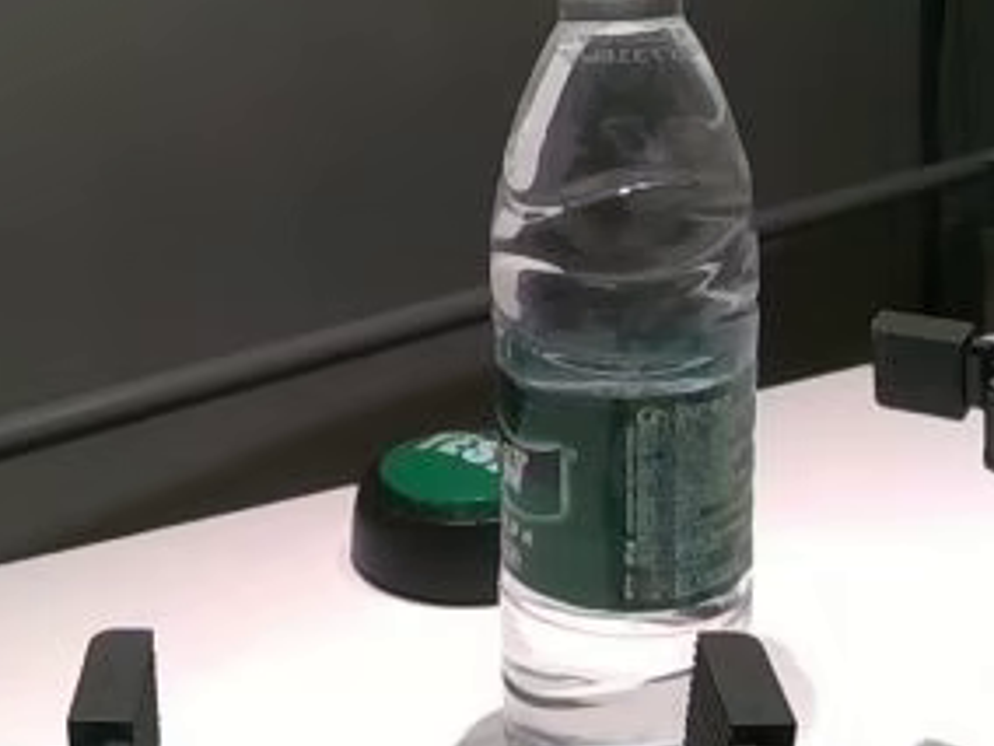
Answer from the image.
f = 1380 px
[request] Ignore everything else; how wide is the dark green printed label? Reply in plain English.
[reply] Width-wise, the dark green printed label comes in at 2.2 inches.
[request] Depth comparison between the dark green printed label and the green-topped puck: which is farther? Reply in plain English.
[reply] Comparing how far the dark green printed label and the green-topped puck are from the camera, the farther is the green-topped puck.
